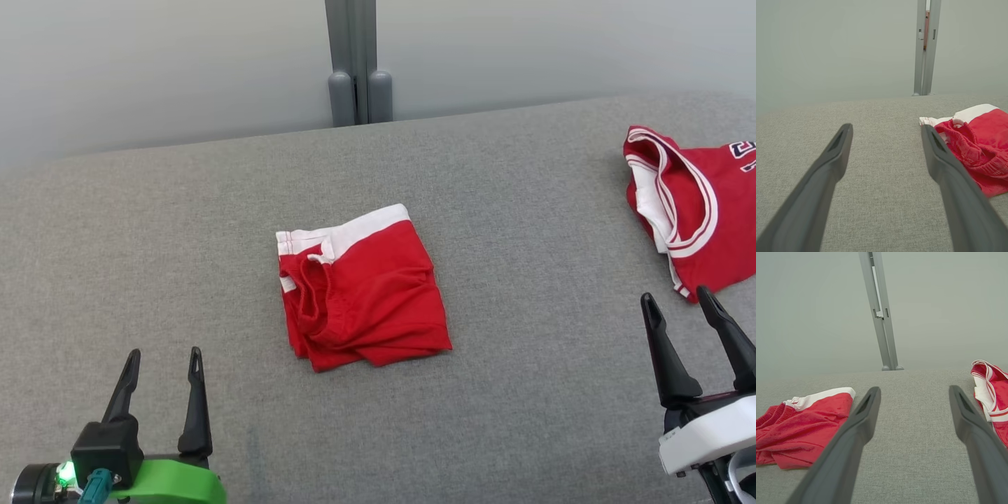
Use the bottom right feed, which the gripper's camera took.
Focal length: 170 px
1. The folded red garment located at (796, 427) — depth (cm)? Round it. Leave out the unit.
30
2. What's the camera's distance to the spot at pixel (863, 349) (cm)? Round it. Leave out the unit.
83
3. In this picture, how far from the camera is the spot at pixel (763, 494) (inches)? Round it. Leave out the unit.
10
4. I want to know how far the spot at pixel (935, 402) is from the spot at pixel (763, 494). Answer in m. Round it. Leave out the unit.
0.31
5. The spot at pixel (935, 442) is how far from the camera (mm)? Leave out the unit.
266
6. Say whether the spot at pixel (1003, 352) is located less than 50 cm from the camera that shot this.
no
